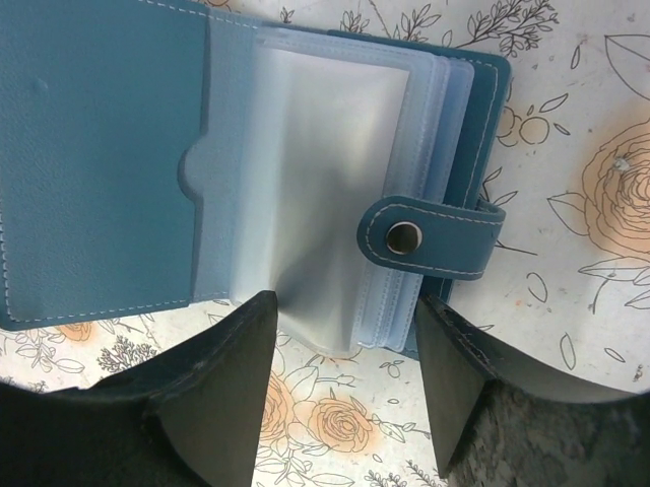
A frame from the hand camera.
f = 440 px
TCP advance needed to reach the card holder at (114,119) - 2.6 cm.
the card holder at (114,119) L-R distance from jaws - Left 6.5 cm.
